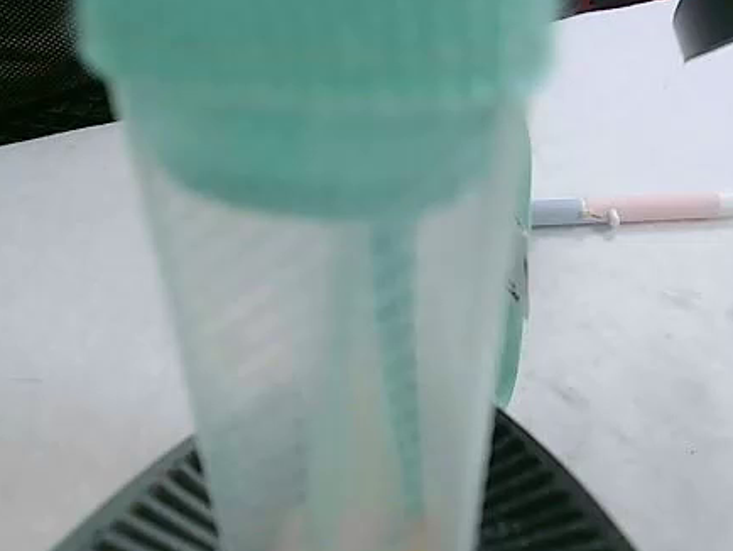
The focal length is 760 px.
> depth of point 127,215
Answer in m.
That's 0.364 metres.
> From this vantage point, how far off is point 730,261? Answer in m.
Maybe 0.300 metres.
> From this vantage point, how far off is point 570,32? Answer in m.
I'd say 0.430 metres.
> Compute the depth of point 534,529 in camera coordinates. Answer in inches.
4.8 inches or so.
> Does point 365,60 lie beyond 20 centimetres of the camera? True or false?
false
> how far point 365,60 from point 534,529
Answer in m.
0.076 metres
